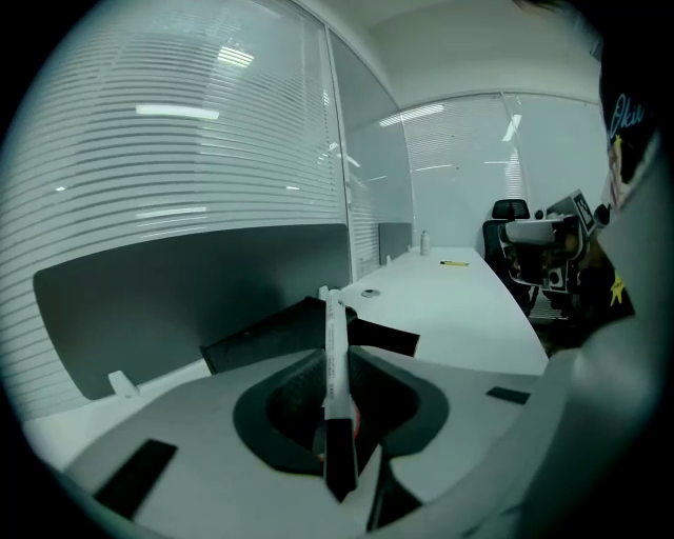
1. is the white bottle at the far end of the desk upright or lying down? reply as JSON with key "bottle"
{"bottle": "upright"}
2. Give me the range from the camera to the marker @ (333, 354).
I'd say 10.4 centimetres.
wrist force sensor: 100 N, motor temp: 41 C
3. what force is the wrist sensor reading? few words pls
100 N
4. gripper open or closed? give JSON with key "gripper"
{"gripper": "closed"}
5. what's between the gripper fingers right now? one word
Marker
